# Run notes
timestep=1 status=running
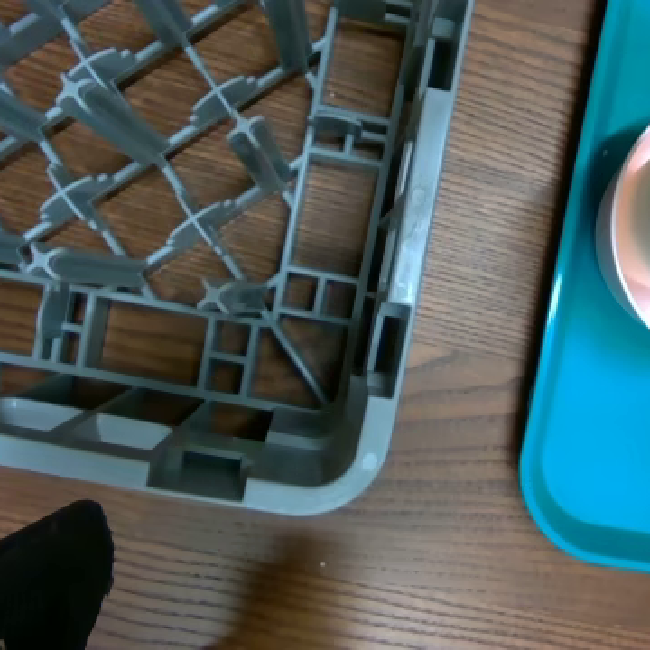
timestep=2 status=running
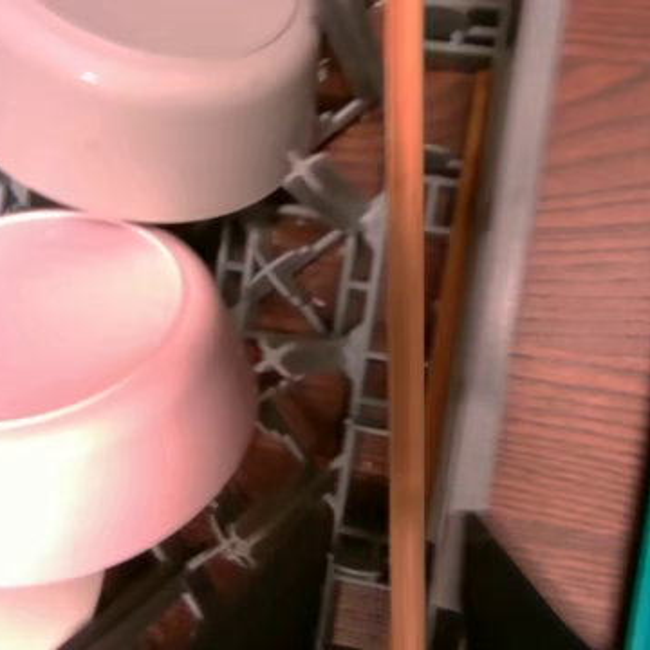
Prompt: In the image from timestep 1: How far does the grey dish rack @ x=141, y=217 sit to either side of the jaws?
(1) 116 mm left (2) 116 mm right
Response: 1

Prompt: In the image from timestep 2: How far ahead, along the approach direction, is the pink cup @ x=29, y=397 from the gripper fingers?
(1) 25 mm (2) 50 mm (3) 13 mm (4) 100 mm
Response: 2

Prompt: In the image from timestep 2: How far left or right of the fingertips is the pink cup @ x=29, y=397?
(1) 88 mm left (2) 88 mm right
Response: 1

